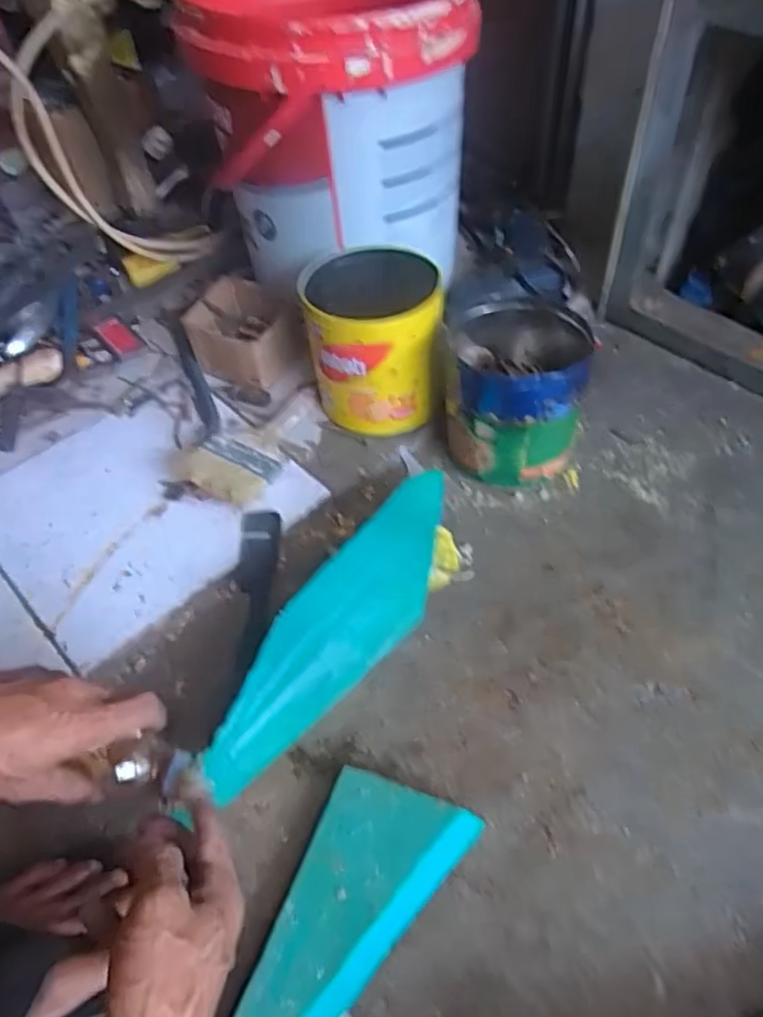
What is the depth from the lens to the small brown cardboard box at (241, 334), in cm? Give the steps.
Opposite edges: (201, 296), (286, 374)
Physical size parallel to the image plane ≈ 14.3 cm
Size in pixels = √((286 - 201)² + (374 - 296)²) = 115 px
Focal length ≈ 660 px
Distance from the camera = focal length · physical size / size in pixels = 660 · 14.3 / 115 = 82.1 cm
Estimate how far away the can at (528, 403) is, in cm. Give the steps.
Opposite edges: (518, 299), (518, 486)
Physical size parallel to the image plane ≈ 20.8 cm
Size in pixels = 486 - 299 = 187 px
Distance from the camera = focal length · physical size / size in pixels = 660 · 20.8 / 187 = 73.4 cm
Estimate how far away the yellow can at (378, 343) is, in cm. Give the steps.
Opposite edges: (372, 247), (372, 438)
Physical size parallel to the image plane ≈ 22.0 cm
Size in pixels = 438 - 247 = 191 px
Distance from the camera = focal length · physical size / size in pixels = 660 · 22.0 / 191 = 76.0 cm
